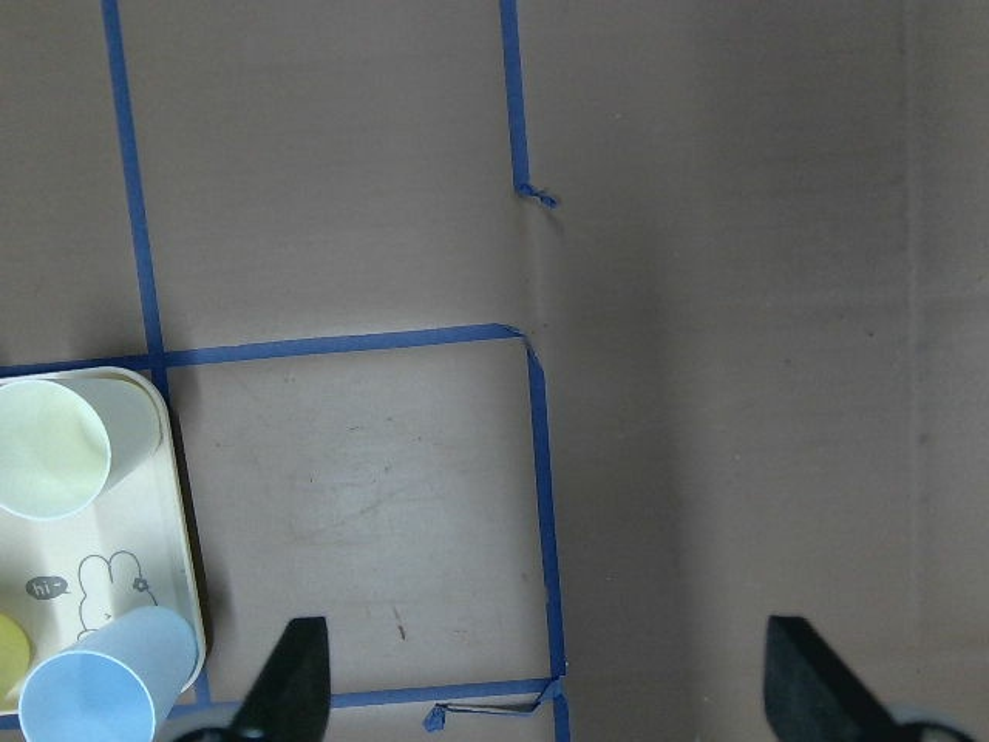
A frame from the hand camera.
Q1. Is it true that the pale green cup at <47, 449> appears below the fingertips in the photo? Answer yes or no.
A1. No.

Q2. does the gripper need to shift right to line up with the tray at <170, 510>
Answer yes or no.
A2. No.

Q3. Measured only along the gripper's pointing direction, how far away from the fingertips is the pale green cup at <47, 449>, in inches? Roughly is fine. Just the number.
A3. 12

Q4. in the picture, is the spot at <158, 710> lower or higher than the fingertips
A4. Lower.

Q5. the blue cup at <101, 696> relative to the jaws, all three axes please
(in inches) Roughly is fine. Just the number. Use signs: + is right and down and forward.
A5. (-10, 7, 11)

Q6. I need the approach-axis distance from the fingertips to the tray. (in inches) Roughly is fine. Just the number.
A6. 12

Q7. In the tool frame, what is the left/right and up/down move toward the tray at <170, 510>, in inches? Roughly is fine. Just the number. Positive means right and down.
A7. (-9, 3)

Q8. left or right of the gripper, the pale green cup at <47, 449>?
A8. left

